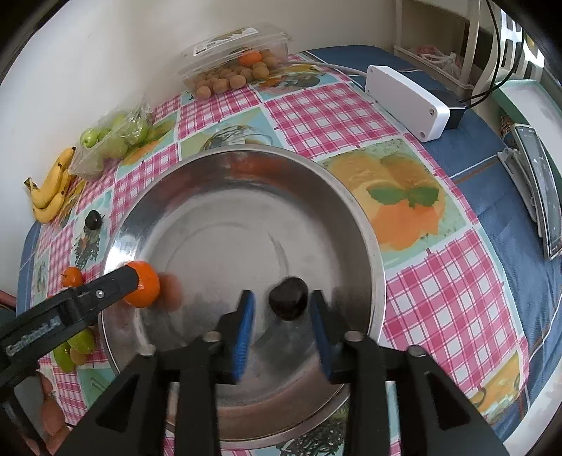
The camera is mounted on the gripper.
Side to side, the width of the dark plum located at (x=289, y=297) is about 27 mm.
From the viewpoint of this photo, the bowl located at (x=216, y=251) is 175 mm away.
